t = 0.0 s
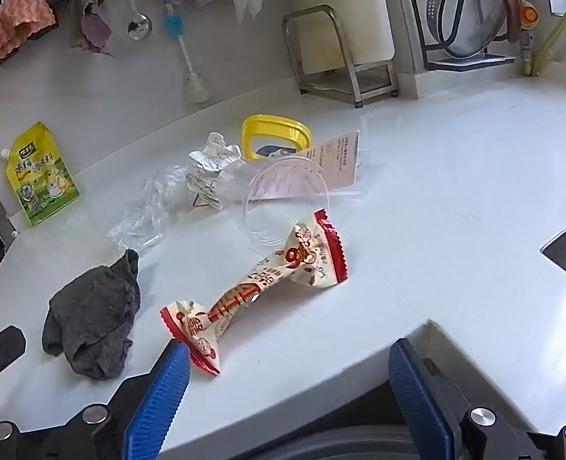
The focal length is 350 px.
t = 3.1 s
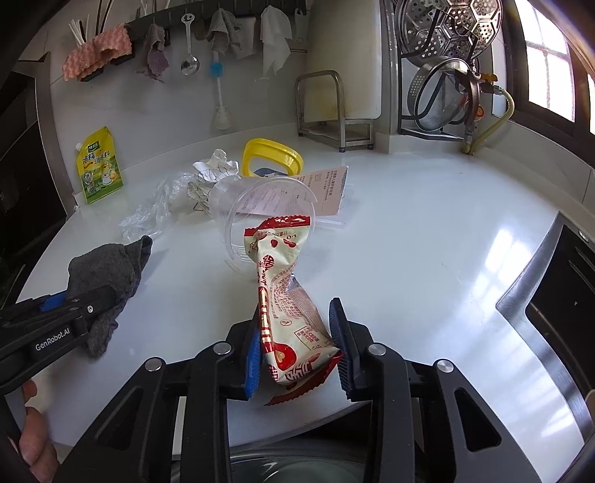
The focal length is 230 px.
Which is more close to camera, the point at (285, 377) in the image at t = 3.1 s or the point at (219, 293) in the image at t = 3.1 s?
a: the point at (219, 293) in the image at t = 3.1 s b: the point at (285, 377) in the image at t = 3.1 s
b
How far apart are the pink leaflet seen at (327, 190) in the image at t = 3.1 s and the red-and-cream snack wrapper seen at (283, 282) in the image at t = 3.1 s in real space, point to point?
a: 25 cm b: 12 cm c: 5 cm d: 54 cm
b
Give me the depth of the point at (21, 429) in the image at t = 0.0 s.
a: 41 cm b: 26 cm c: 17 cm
c
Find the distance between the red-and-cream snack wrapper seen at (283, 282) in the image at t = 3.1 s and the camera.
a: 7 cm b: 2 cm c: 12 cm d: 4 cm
c
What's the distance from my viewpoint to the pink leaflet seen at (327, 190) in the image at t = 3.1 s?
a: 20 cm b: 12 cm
a
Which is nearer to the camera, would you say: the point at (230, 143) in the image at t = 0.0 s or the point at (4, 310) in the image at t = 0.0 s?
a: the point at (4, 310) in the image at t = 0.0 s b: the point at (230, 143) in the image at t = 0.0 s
a
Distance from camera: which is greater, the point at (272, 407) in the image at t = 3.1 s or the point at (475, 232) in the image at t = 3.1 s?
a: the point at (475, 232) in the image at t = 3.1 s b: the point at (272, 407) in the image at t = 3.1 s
a
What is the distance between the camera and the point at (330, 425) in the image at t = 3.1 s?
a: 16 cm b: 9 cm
b
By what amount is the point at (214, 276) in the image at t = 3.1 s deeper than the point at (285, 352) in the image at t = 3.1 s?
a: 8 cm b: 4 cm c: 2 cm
a
